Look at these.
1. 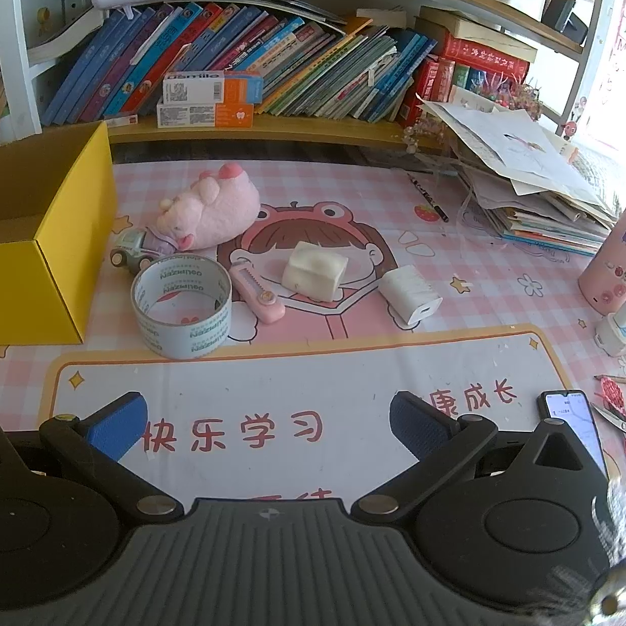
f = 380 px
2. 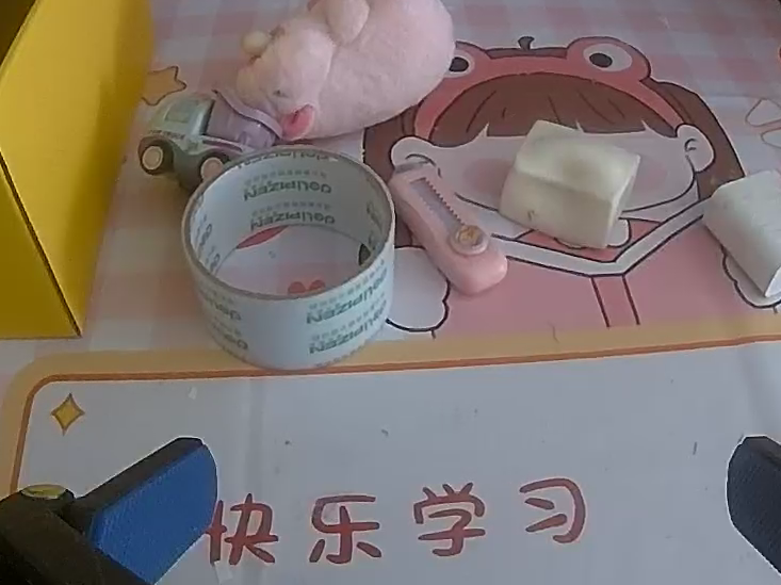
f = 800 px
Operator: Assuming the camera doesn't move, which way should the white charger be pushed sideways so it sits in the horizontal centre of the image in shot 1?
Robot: left
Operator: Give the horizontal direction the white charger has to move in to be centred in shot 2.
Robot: left
